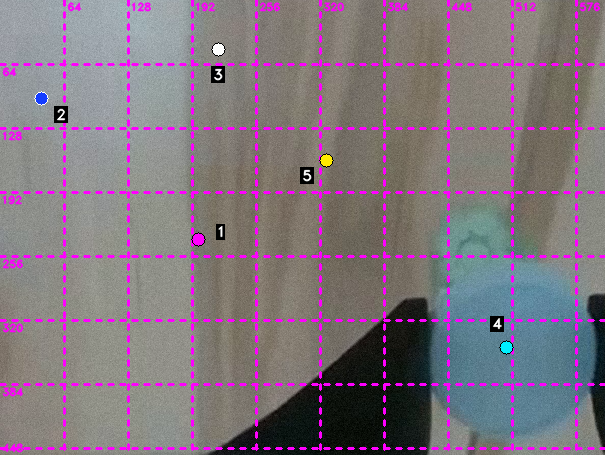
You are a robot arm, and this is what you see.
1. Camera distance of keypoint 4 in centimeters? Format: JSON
{"answer_cm": 10.6}
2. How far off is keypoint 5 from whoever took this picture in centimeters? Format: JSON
{"answer_cm": 17.2}
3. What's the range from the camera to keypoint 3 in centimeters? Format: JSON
{"answer_cm": 16.9}
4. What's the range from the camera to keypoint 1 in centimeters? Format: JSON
{"answer_cm": 18.0}
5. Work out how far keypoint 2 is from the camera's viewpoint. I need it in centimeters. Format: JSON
{"answer_cm": 17.6}
